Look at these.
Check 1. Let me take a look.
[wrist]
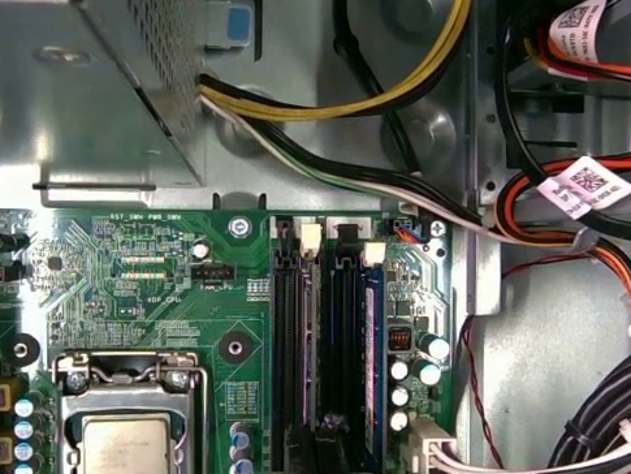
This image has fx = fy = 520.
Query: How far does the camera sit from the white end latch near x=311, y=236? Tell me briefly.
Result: Somewhere near 18.2 centimeters.
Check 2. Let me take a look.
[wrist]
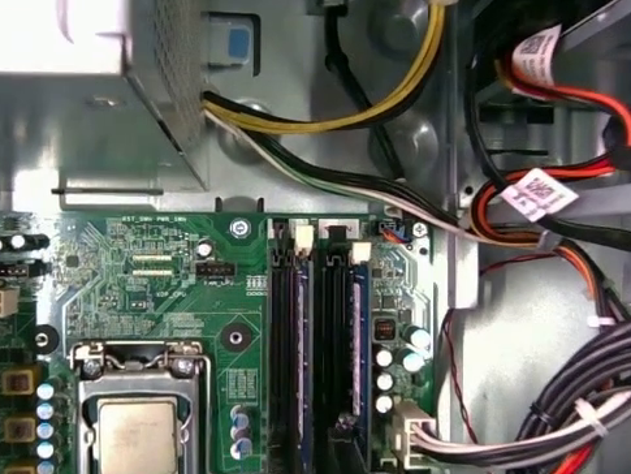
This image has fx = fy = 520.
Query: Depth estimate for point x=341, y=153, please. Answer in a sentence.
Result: I'd say 22.3 centimeters.
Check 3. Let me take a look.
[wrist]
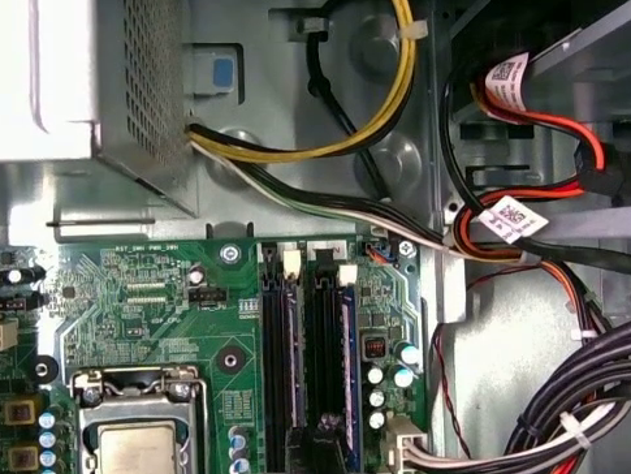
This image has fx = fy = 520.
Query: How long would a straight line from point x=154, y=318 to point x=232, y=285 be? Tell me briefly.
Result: Roughly 3.4 centimeters.
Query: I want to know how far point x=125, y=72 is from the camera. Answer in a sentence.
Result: It's about 8.6 centimeters away.
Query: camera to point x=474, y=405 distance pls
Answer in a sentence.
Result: I'd estimate 24.0 centimeters.
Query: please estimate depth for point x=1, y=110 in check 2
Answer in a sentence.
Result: It's 7.8 centimeters away.
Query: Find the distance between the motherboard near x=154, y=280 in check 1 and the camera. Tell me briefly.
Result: Close to 18.2 centimeters.
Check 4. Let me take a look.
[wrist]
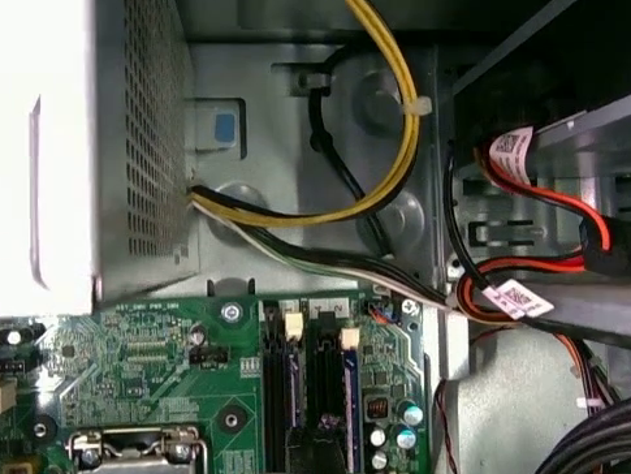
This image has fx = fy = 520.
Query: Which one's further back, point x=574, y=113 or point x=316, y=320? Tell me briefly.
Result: point x=316, y=320
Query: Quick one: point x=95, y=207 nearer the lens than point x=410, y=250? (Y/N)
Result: Y
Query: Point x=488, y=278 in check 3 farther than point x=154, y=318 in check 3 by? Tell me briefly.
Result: Close to 3.3 centimeters.
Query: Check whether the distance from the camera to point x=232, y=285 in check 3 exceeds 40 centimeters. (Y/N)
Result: N
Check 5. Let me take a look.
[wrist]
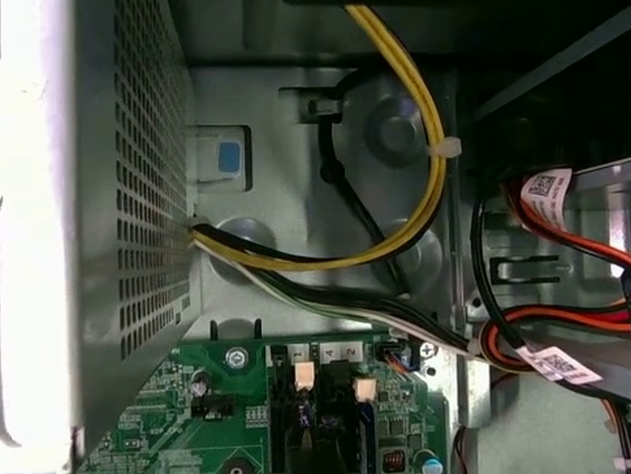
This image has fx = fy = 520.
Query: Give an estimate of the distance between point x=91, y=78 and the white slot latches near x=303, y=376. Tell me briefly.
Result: roughly 14.1 centimeters
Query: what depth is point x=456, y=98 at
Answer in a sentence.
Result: It's about 21.7 centimeters away.
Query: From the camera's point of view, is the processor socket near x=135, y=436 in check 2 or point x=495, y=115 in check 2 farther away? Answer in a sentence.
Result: It would be point x=495, y=115 in check 2.
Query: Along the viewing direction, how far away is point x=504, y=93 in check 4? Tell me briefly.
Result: 18.4 centimeters, roughly.
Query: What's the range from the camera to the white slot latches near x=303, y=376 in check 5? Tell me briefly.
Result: About 18.1 centimeters from the camera.
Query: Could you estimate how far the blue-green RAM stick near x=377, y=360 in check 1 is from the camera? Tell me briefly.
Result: Close to 17.0 centimeters.
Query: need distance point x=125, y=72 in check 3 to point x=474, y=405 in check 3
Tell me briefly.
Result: Estimated: 21.4 centimeters.
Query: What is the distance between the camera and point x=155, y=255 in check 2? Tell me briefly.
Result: Around 20.0 centimeters.
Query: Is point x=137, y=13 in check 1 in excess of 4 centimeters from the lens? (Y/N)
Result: Y
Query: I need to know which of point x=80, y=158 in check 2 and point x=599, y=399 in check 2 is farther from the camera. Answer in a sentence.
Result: Point x=599, y=399 in check 2, it's more distant.
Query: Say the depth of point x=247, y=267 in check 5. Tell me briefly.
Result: 18.2 centimeters, roughly.
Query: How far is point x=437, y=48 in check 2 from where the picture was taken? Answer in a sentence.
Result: Point x=437, y=48 in check 2 sits about 15.8 centimeters away.
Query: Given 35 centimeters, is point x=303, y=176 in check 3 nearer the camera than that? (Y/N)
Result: Y
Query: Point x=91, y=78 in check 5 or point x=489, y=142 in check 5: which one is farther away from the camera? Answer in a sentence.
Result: Point x=489, y=142 in check 5 is further.
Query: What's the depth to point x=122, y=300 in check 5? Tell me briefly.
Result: About 7.2 centimeters from the camera.
